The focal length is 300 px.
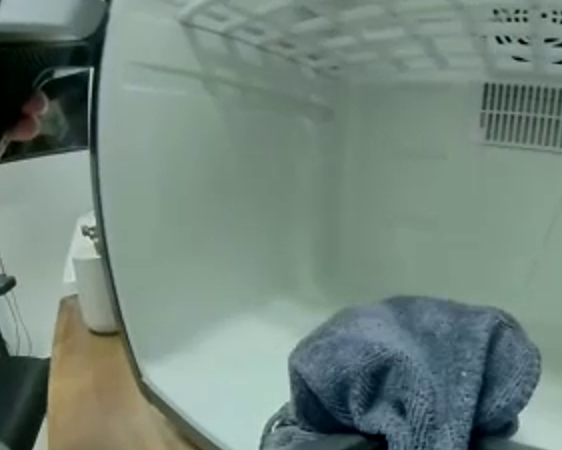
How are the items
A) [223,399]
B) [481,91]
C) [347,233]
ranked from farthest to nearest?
[347,233], [481,91], [223,399]

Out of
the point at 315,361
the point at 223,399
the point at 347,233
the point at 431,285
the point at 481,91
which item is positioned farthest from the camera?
the point at 347,233

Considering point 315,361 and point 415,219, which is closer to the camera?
point 315,361

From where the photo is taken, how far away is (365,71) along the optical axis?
25.4 cm

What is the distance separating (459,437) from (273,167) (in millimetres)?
224

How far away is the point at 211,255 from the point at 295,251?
83 mm

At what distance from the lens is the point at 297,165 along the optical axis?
26.9 cm

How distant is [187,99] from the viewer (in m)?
0.20

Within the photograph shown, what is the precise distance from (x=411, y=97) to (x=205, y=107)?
169 millimetres

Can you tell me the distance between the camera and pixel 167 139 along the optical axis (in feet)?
0.64

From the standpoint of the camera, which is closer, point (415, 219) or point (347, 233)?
point (415, 219)

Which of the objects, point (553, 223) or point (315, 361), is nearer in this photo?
point (315, 361)

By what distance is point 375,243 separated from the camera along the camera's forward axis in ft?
0.95

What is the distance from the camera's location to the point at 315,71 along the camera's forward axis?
0.27 metres

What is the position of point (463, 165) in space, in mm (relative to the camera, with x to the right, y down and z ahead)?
(145, -57, 223)

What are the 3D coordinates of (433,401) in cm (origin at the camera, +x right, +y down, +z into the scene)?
(4.3, 5.4, 7.4)

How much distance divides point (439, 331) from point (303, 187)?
8.09 inches

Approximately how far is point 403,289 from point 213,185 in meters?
0.19

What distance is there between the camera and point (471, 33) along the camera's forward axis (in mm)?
142

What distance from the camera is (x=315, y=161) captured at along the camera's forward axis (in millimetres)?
284

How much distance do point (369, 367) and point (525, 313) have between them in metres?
0.20

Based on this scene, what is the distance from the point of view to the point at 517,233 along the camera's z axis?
192mm

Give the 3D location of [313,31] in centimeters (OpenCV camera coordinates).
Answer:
(1.1, -12.6, 19.3)
